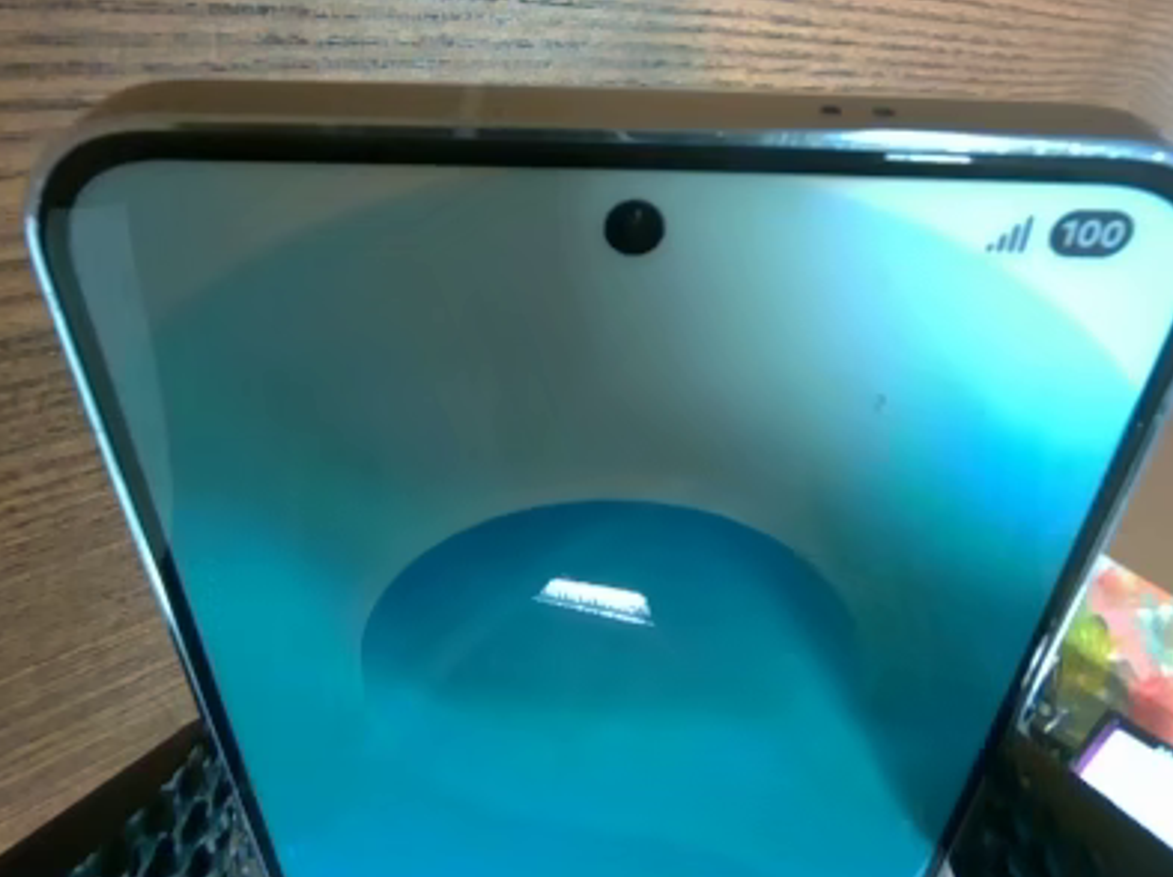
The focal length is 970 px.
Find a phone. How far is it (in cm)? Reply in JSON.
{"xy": [625, 395], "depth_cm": 6.2}
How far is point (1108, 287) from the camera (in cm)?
5.7
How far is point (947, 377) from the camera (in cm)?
6.1
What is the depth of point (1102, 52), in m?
0.262
